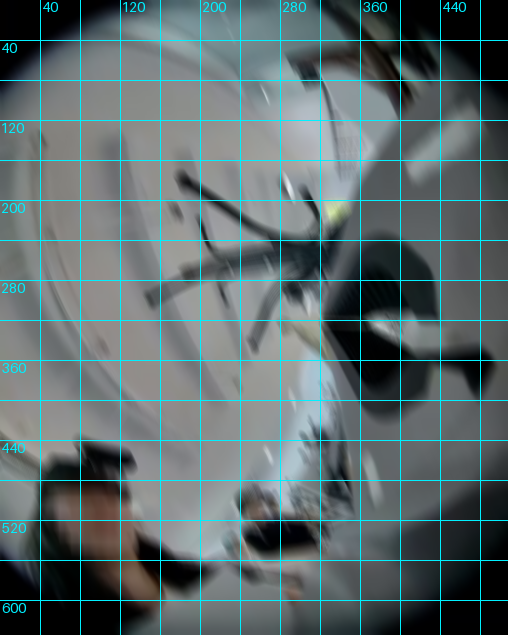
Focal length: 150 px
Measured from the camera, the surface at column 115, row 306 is 5.2 feet away.
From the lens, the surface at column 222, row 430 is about 10.5 feet away.
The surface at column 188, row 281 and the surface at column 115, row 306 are 6.7 feet apart.
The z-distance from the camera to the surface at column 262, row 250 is 1.0 feet.
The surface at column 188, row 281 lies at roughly 1.2 feet from the camera.
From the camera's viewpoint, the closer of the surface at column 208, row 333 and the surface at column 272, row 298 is the surface at column 272, row 298.
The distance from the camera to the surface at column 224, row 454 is 9.1 feet.
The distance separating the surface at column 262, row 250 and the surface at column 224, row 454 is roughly 13.6 feet.
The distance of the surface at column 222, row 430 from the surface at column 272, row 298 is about 13.2 feet.
